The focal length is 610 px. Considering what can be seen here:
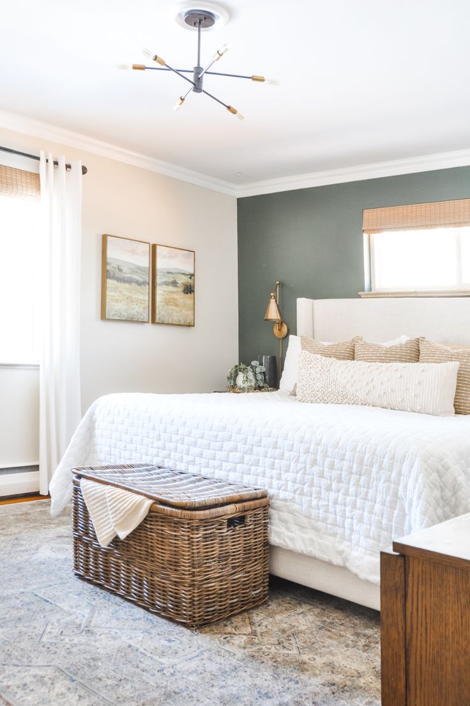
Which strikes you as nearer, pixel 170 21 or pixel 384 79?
pixel 170 21

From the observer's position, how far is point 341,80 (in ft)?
11.3

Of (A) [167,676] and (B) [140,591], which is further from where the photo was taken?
(B) [140,591]

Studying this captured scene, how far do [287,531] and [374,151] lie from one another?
3.30 metres

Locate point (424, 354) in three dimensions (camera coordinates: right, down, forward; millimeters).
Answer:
(1056, 9, 3381)

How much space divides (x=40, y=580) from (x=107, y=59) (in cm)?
259

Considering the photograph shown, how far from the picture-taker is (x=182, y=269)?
512 centimetres

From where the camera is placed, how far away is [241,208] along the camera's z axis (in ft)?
18.6

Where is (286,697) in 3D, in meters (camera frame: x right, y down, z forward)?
(0.14, 0.92, 1.62)

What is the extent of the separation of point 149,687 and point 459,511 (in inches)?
42.7

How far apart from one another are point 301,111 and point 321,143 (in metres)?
0.61

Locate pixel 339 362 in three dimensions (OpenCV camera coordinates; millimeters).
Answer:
(593, 53, 3443)

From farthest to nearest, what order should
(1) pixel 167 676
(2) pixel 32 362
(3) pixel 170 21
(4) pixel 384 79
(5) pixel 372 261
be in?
(5) pixel 372 261 > (2) pixel 32 362 > (4) pixel 384 79 > (3) pixel 170 21 > (1) pixel 167 676

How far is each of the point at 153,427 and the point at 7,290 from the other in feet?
6.17

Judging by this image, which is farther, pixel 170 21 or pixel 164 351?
pixel 164 351

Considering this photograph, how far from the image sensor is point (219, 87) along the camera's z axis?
3.57 meters

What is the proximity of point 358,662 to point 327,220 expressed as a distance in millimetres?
3931

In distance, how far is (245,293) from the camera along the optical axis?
5641 mm

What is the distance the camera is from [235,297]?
5.68m

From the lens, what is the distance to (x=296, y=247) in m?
5.34

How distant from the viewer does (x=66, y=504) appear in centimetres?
323

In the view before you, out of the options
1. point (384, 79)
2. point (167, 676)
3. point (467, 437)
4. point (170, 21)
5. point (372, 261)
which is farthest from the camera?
point (372, 261)

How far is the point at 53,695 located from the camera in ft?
5.34
